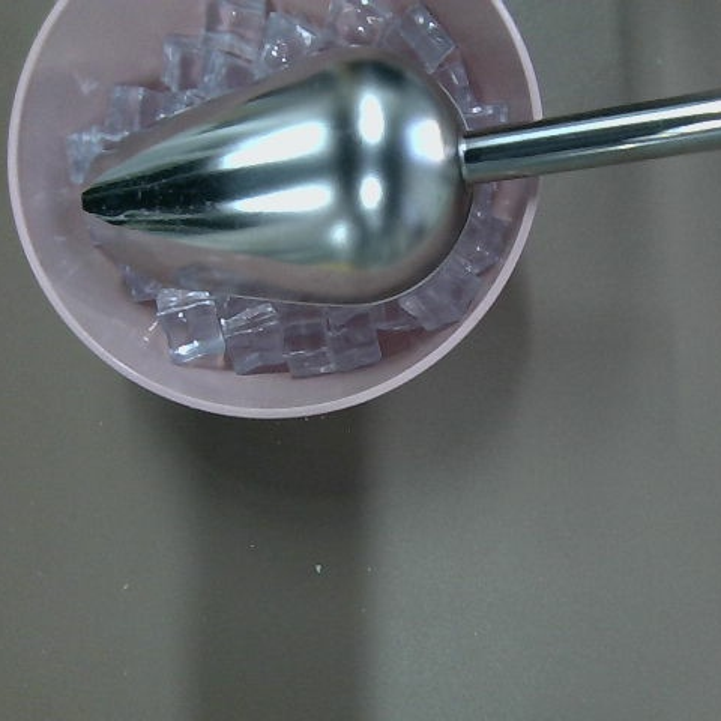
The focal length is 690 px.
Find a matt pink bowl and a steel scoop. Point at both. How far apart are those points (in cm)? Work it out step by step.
Matt pink bowl: at (93, 45), depth: about 27.8 cm
Steel scoop: at (311, 187), depth: about 24.4 cm
Offset across the image: about 11.4 cm
Depth offset = 27.8 - 24.4 = 3.4 cm
Straight-line distance = sqrt(offset across the image^2 + depth offset^2) = sqrt(11.4^2 + 3.4^2) = 11.9 cm
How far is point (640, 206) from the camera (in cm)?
34.7
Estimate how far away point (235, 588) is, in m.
0.351
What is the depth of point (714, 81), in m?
0.348
